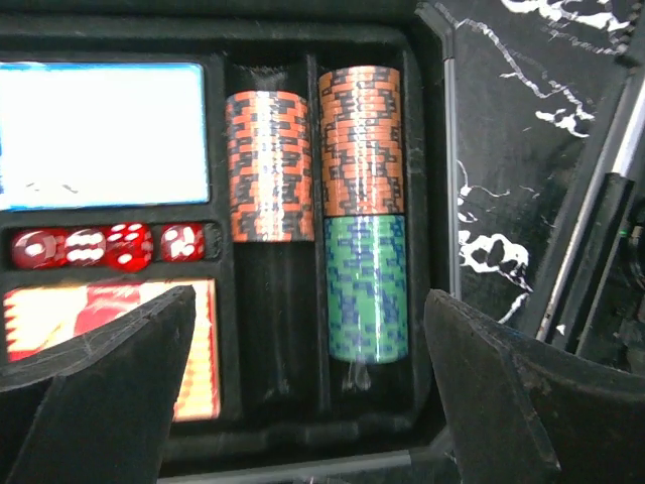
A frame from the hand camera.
> what's the forward distance to the blue card deck at <97, 135> from the fingertips along the approach axis
Answer in cm. Round it.
8 cm
> How far to the side of the end effector does the tray we see orange chips lie? Answer in cm. Round it.
Left 2 cm
> How far do the fingertips need to slide left or right to match up with the red card deck at <87, 309>? Answer in cm. Round it.
Left 10 cm
> how far do the fingers have to go forward to get to the tray we see orange chips
Answer in cm. Round it.
7 cm
> Depth reading at the red card deck at <87, 309>? Answer in cm. Round it.
20 cm
> Distance, please: fingertips to the case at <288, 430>. Answer in cm. Round it.
9 cm
> From the wrist camera, does the blue card deck at <97, 135> show up left or right of the gripper?
Left
